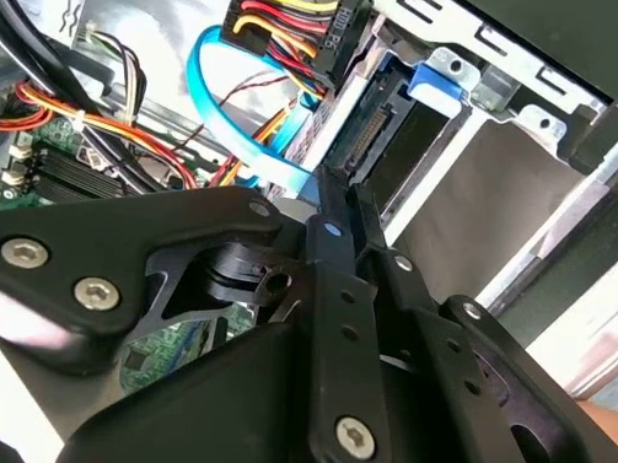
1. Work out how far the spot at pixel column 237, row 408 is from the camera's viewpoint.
0.069 m, roughly.
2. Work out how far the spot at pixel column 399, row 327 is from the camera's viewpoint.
0.105 m, roughly.
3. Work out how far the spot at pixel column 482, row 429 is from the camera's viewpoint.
0.075 m, roughly.
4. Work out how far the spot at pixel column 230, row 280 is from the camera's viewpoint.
0.111 m, roughly.
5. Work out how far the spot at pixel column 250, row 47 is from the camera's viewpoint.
0.156 m, roughly.
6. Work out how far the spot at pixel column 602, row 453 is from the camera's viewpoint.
0.089 m, roughly.
